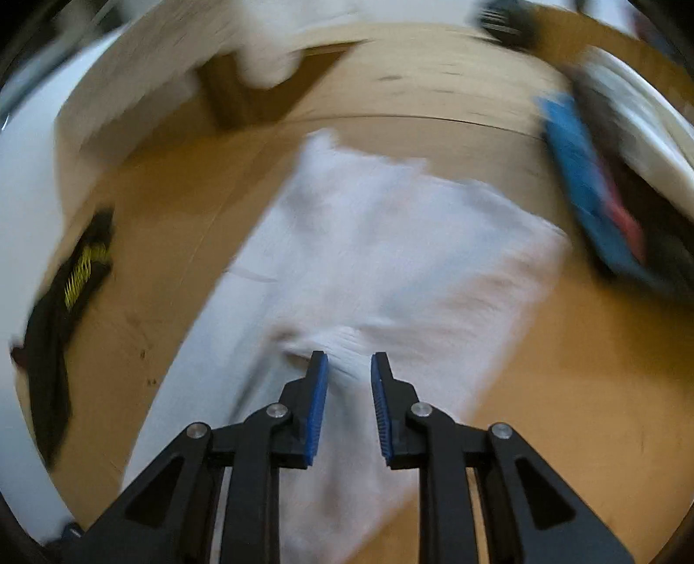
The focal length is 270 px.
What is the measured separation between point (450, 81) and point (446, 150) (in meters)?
0.268

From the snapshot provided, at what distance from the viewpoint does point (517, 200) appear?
21.8cm

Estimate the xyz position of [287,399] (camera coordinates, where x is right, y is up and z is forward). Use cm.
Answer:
(-2.1, -4.1, 8.7)

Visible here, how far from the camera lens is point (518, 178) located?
23.3cm

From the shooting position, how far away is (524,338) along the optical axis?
0.151 metres

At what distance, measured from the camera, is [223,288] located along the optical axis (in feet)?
0.635

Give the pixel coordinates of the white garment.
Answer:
[391,242]

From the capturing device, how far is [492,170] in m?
0.243

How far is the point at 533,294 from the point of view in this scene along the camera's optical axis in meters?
0.163

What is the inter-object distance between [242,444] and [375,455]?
0.295ft

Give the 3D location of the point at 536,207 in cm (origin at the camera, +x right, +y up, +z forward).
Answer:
(18.7, 7.6, 21.1)

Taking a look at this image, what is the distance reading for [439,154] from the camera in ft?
0.868

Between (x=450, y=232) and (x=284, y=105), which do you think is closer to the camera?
(x=450, y=232)

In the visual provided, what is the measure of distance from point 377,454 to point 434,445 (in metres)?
0.079

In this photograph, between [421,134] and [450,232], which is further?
[421,134]

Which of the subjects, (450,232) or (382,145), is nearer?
(450,232)

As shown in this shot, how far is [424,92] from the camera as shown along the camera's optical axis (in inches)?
14.03

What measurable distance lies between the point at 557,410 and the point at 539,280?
97 mm
